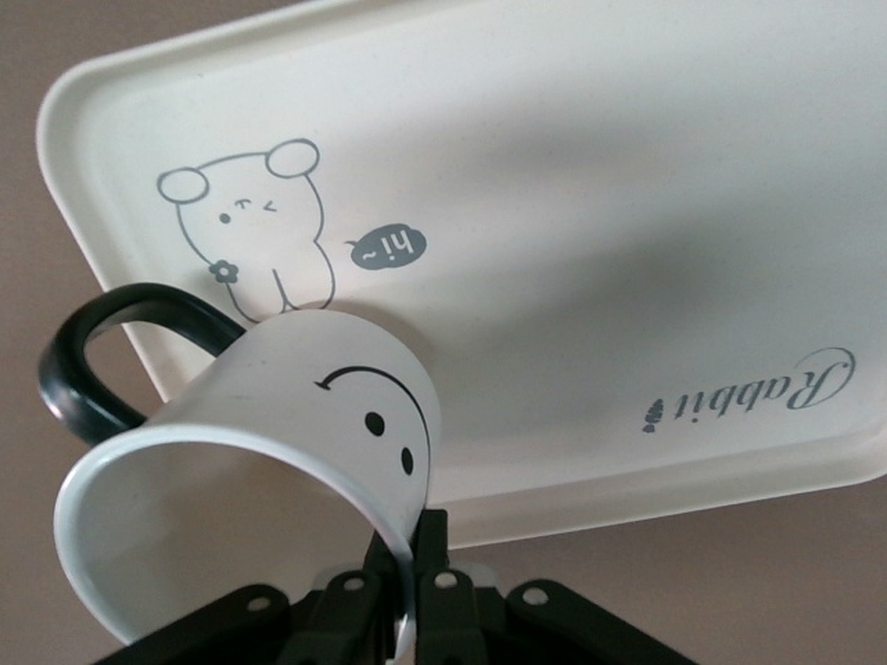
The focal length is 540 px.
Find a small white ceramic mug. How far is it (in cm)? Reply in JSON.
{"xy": [294, 450], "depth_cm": 11.1}
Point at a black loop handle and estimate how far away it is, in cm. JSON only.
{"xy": [75, 395], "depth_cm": 12.8}
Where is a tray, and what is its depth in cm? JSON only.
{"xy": [607, 208], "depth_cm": 19.3}
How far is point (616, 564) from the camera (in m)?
0.27
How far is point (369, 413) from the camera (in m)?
0.14
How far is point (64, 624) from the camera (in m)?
0.29
